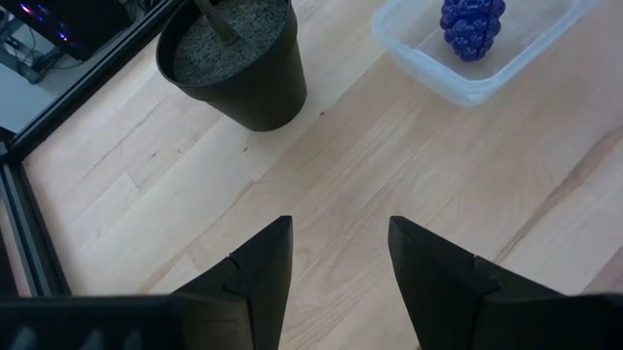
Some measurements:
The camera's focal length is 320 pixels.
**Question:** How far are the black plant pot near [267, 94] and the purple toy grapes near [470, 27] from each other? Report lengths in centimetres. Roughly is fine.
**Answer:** 17 cm

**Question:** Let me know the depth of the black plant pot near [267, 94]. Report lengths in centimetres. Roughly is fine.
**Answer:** 26 cm

